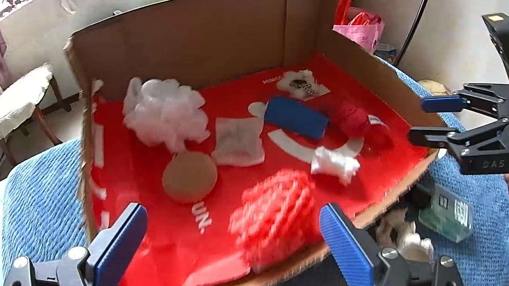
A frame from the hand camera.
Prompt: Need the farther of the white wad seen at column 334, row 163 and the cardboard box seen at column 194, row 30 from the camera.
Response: The cardboard box

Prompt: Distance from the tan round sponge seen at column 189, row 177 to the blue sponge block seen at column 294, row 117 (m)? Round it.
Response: Approximately 0.14 meters

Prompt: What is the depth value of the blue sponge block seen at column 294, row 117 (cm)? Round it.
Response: Approximately 27 centimeters

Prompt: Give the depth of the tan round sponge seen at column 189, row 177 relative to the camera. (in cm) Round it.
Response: Approximately 22 centimeters

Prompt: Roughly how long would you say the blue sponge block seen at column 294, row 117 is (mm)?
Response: Approximately 77 millimeters

